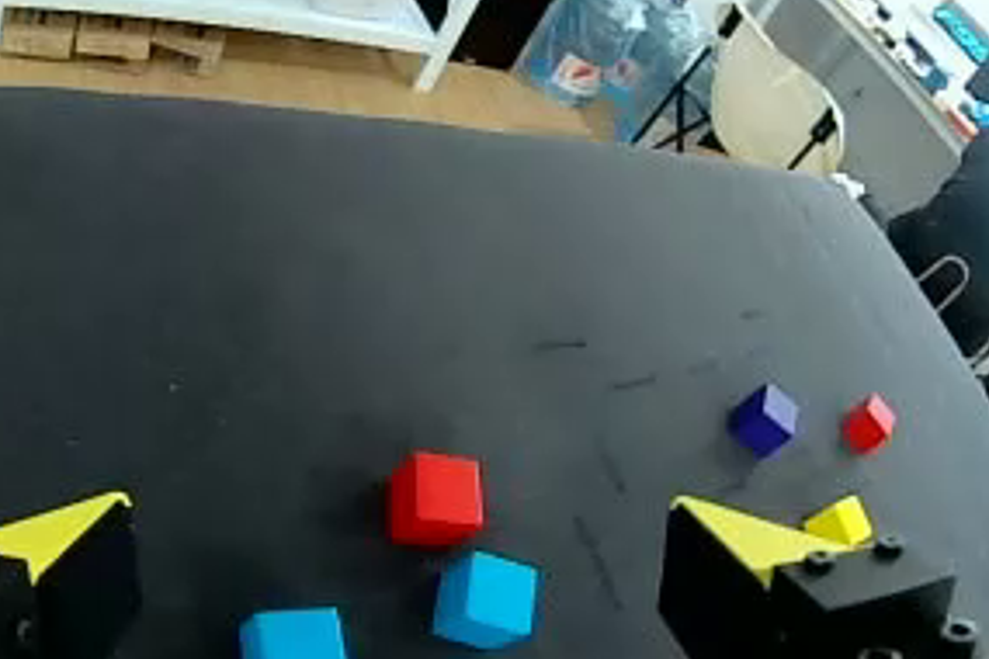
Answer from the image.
the red cube located at (438,511) aperture needed (centimetres): 3.7
the red cube located at (438,511) camera range (centimetres): 27.7
camera-to-blue cube located at (484,608) distance (centimetres): 25.3
the red cube located at (438,511) distance from the blue cube located at (484,608) (centimetres): 4.4
